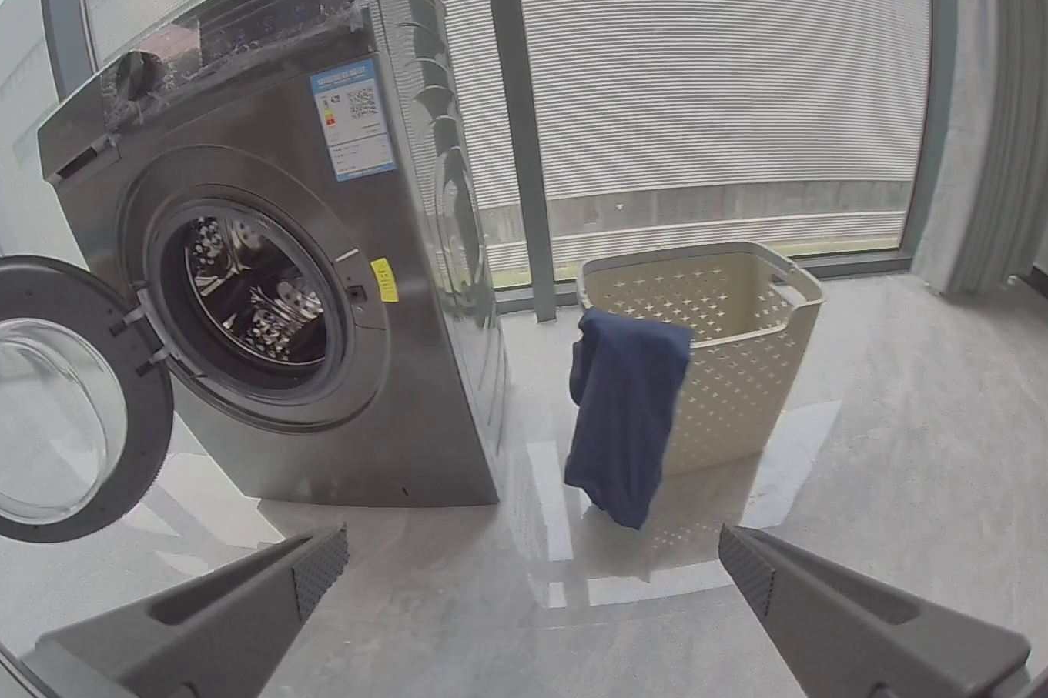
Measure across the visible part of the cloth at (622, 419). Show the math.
True size ≈ 12.6 cm
Endpoints: (579, 409), (670, 430)
Apparent size = √((670 - 579)² + (430 - 409)²) = 93 px
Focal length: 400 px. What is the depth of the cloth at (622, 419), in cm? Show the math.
Distance = focal length × true size / apparent size = 400 × 12.6 / 93 = 54.2 cm
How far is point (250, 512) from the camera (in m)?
0.72
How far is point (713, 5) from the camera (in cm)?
85.2
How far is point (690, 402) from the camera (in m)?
0.58
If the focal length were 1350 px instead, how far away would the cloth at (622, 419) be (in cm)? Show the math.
Distance = focal length × true size / apparent size = 1350 × 12.6 / 93 = 182.9 cm
